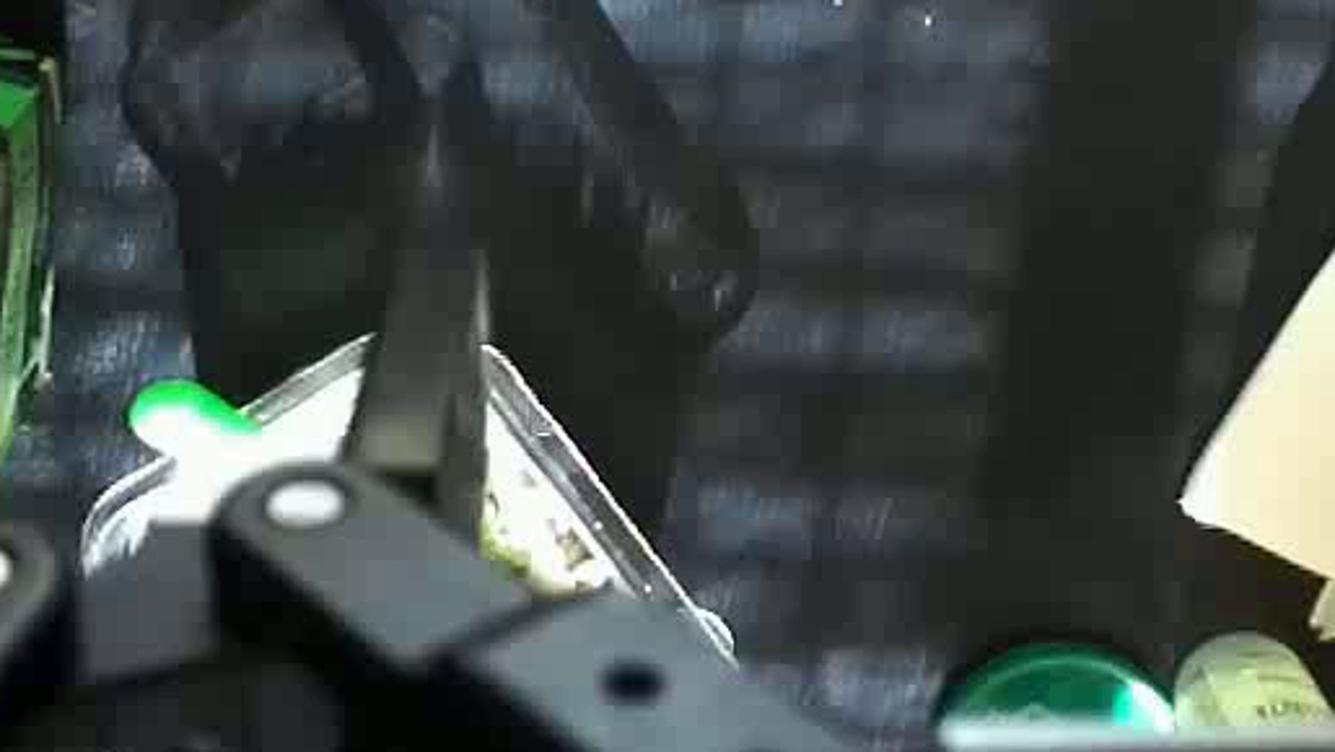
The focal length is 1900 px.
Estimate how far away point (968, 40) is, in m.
0.599
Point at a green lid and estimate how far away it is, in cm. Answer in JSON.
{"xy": [1056, 683], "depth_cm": 66.0}
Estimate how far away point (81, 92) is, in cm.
58.6
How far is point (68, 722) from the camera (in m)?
0.106
